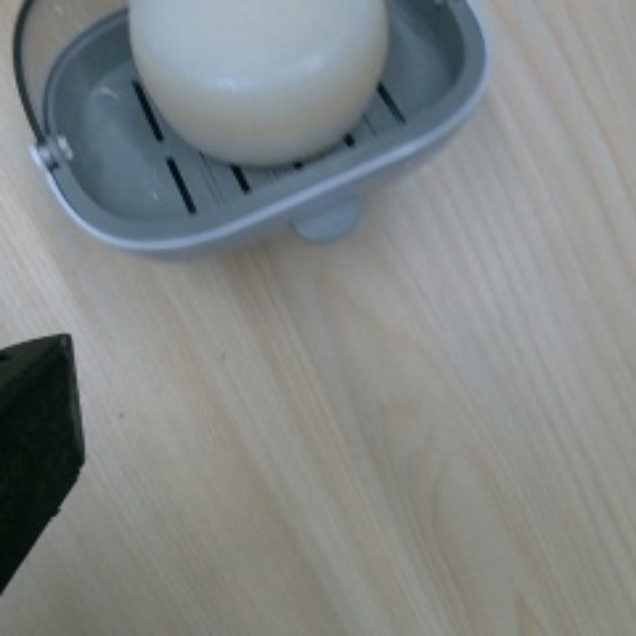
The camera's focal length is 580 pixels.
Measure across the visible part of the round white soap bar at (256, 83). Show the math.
Actual size ≈ 6.4 cm
Edge pixels: (144, 83), (377, 83)
Apparent size = 377 − 144 = 233 px
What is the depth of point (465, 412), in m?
0.229
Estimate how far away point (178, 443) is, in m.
0.216
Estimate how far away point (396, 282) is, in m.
0.221
